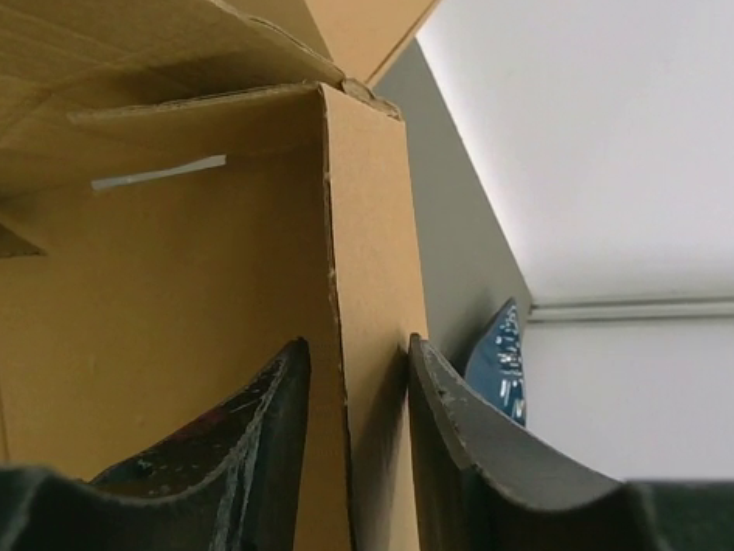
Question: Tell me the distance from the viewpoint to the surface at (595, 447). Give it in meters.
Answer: 0.686 meters

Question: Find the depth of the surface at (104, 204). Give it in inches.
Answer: 7.9 inches

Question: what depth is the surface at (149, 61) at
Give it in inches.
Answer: 4.7 inches

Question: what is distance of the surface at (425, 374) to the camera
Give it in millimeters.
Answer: 117 millimeters

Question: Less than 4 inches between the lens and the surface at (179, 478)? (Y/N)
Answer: Y

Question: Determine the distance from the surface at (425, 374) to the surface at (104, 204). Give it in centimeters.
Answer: 13.6 centimeters

